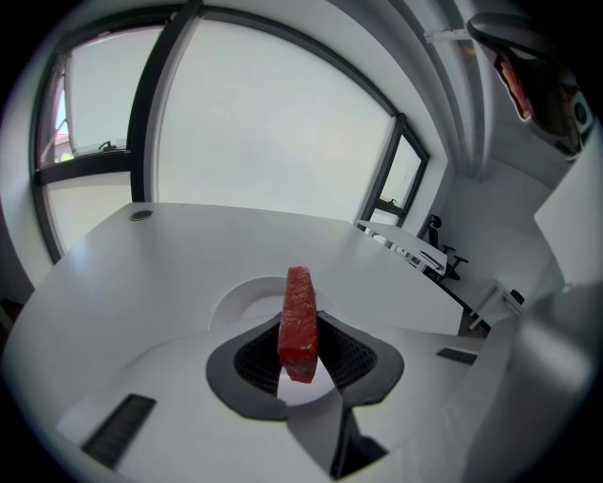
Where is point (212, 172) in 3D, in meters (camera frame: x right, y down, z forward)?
(-0.462, -0.364, 0.618)

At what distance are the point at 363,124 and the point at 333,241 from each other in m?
1.016

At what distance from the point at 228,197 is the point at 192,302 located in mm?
714

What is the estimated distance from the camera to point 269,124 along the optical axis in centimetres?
61.4

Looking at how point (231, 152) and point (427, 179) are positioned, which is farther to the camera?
point (427, 179)

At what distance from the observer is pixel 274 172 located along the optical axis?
0.772 metres

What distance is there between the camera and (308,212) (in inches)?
40.86

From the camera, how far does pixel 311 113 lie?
665mm

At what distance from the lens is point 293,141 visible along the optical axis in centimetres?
72.2

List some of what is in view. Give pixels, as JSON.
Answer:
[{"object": "plate", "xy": [247, 297]}]

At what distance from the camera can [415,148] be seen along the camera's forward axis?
1121mm

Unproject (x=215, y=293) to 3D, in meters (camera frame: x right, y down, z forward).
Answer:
(-0.124, 0.073, 0.178)

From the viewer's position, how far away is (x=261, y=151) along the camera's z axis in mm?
677

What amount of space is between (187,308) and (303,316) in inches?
6.78

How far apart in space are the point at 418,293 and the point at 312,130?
949 mm

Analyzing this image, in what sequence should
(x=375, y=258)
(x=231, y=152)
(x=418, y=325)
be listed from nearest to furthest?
(x=418, y=325)
(x=375, y=258)
(x=231, y=152)

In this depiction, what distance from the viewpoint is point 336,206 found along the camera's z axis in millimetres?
1133

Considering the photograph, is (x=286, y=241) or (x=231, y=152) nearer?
(x=286, y=241)
